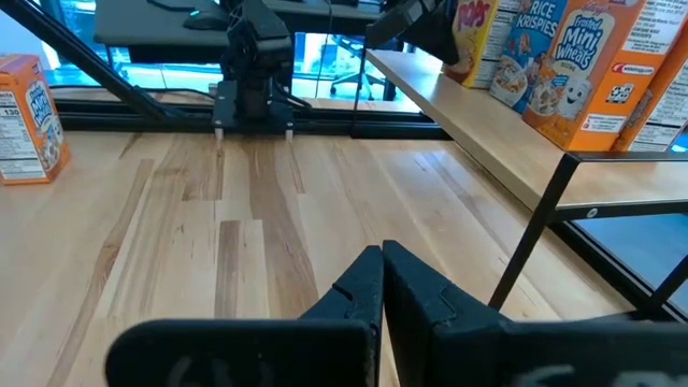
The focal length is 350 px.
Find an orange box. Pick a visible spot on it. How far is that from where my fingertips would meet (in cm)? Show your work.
Where the fingertips would meet: at (384, 251), depth ≈ 10.9 cm
Orange box: at (34, 152), depth ≈ 36.7 cm
Ahead = object depth - fingertip depth = 36.7 - 10.9 = 25.8 cm
Right of the fingertips ≈ -34.7 cm
Down from the fingertips ≈ -6.1 cm
Total distance = √(ahead² + right² + down²) = √(25.8² + (-34.7)² + (-6.1)²) = 43.7 cm
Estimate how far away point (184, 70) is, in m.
0.773
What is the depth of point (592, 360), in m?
0.035
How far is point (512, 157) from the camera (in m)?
0.261
